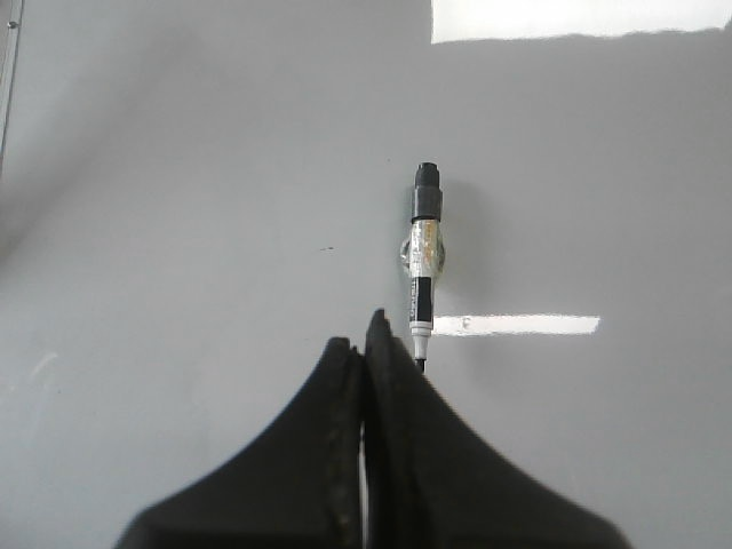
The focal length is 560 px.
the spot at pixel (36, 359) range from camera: 0.36 m
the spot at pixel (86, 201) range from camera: 0.39 m
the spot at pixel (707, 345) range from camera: 0.37 m
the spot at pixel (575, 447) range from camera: 0.35 m
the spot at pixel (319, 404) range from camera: 0.09 m
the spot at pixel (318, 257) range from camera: 0.38 m
